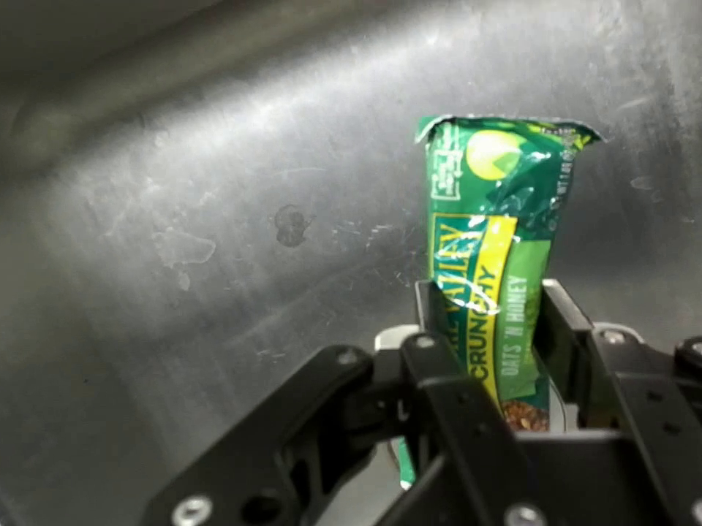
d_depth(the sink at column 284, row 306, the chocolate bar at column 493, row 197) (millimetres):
182
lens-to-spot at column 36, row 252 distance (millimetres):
295
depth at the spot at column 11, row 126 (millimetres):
281
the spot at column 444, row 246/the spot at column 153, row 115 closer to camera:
spot at column 444, row 246
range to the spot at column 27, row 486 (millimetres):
247
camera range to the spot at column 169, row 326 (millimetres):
334
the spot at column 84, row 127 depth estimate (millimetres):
301
